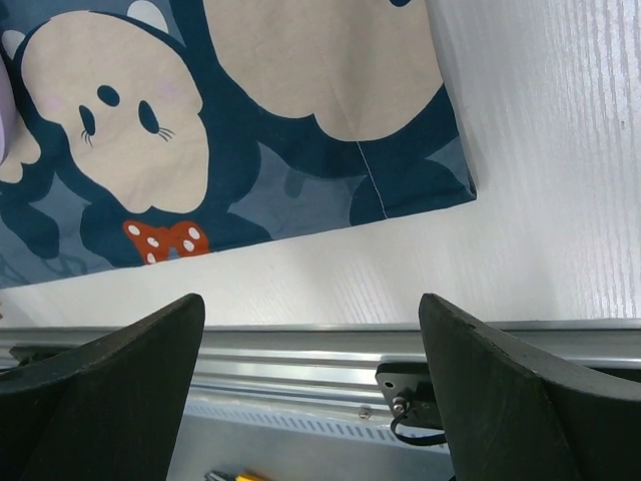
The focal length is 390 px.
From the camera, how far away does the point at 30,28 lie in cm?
22.5

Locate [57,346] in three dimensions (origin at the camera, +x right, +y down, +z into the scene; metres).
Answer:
(-0.354, 0.138, 0.523)

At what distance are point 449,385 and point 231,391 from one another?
1.152 feet

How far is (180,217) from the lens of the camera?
27.8 cm

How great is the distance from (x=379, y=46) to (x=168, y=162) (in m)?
0.152

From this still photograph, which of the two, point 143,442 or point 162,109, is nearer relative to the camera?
point 143,442

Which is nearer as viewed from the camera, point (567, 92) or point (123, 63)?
point (567, 92)

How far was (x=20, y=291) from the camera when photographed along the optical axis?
468 mm

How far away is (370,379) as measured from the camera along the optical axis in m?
0.321

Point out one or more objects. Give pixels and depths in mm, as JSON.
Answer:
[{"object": "rail", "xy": [301, 351], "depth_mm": 334}]

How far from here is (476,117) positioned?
6.80 inches

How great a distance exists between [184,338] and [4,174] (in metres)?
0.311

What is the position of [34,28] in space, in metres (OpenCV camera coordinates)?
(-0.164, -0.124, 0.224)

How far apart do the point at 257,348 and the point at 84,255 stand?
180mm

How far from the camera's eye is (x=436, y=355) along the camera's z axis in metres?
0.129

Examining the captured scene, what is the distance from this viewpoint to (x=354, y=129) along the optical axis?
194mm

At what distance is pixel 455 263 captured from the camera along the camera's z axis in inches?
8.83

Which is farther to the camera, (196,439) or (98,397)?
(196,439)
